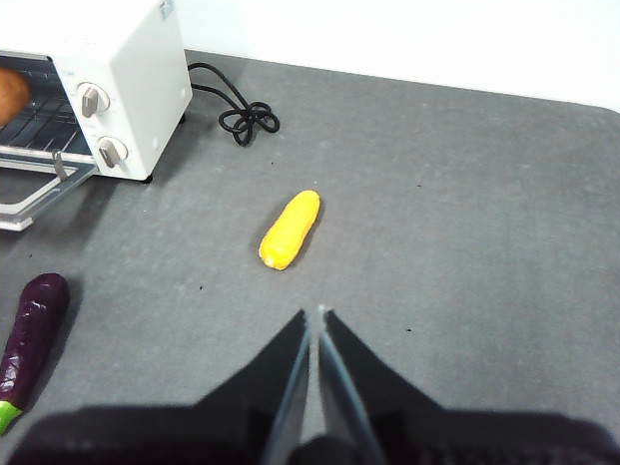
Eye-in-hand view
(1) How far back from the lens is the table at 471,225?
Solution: It's roughly 61.7 centimeters from the lens.
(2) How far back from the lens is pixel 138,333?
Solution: It's roughly 49.4 centimeters from the lens.
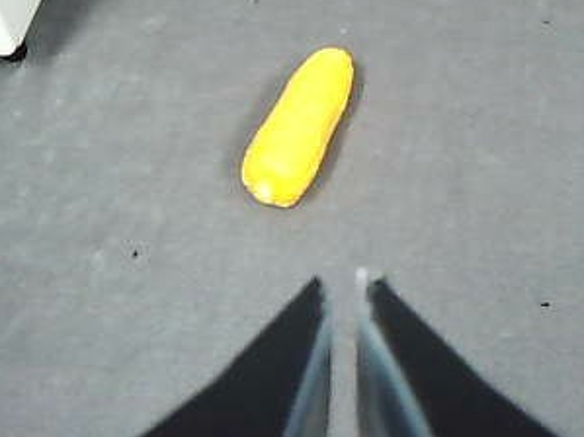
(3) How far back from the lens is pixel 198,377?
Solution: It's roughly 50.2 centimeters from the lens.
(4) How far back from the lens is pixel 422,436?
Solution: It's roughly 8.6 centimeters from the lens.
